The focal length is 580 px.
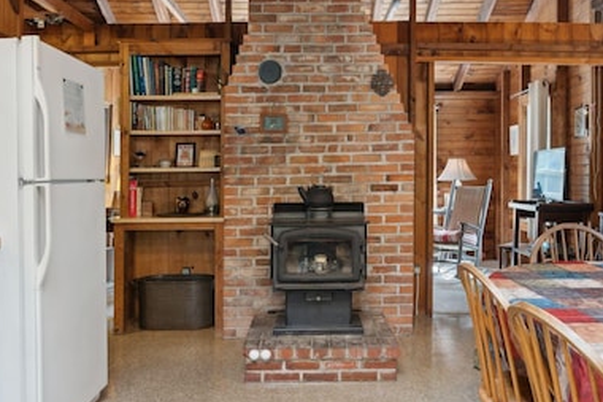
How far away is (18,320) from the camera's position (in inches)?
89.1

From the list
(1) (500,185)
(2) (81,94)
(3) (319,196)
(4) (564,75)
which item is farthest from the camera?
(1) (500,185)

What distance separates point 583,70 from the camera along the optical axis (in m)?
5.50

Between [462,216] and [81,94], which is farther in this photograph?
[462,216]

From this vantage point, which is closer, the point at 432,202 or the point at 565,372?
the point at 565,372

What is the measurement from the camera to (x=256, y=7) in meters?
4.12

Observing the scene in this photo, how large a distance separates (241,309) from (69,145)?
1978 mm

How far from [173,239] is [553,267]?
3.02 m

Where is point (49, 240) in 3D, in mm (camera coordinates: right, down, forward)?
(-1000, 158, 2350)

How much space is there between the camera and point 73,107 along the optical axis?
261 cm

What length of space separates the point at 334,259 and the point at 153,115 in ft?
6.44

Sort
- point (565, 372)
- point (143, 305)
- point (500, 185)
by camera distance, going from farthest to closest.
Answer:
point (500, 185) > point (143, 305) > point (565, 372)

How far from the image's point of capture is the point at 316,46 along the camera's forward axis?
4109mm

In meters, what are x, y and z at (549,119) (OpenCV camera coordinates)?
(2.68, -0.87, 6.13)

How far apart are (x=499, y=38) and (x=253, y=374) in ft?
10.3

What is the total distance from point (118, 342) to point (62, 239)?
1.81 m

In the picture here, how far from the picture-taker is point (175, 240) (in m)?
4.68

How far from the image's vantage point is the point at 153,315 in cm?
441

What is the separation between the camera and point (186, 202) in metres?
4.71

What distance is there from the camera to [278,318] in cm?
385

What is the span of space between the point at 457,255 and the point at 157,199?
380cm

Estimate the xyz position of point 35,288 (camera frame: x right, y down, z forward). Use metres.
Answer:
(-1.03, 0.34, 2.30)

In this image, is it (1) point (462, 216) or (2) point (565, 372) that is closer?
(2) point (565, 372)
